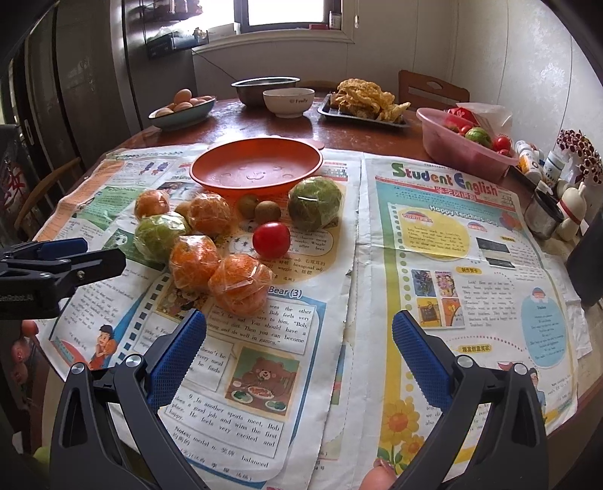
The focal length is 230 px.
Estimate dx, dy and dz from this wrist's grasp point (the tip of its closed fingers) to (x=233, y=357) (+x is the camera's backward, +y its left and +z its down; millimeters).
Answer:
(-2, 43, 33)

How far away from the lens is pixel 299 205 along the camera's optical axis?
0.187 m

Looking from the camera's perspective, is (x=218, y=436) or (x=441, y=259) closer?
(x=218, y=436)

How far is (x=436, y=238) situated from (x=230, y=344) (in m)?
0.207

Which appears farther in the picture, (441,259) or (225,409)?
(441,259)

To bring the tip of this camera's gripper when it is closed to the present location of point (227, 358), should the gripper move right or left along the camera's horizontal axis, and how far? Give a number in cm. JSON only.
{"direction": "left", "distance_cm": 4.7}

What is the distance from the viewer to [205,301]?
159mm

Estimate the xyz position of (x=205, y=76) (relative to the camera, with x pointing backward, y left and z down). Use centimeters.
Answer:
(-99.6, 54.5, -101.3)

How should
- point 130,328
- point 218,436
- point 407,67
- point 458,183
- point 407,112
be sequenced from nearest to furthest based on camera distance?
1. point 218,436
2. point 130,328
3. point 458,183
4. point 407,112
5. point 407,67

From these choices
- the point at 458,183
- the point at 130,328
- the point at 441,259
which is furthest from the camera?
the point at 458,183

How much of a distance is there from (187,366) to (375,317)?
4.84 inches

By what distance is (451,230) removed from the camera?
21.0 cm

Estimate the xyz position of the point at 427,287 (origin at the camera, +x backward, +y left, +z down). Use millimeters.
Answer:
(-166, -105, 31)

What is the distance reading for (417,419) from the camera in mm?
100

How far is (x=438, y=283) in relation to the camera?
16.8cm

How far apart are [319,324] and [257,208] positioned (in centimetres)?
11.3

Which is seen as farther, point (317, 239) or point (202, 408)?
point (317, 239)

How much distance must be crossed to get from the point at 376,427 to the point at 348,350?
56 millimetres

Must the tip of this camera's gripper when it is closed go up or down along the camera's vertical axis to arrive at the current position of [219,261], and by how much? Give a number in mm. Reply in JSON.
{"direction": "up", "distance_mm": 28}

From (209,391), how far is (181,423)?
3.1 centimetres

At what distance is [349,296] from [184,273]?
0.118 metres

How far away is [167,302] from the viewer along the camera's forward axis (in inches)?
6.14

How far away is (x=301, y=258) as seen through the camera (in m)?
0.187

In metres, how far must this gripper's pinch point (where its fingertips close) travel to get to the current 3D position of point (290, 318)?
0.025

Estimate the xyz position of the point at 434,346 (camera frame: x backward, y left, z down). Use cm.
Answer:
(-7.4, -5.3, 3.8)

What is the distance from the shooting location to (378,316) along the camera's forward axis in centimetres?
15.1

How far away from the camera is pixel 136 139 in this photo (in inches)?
17.86
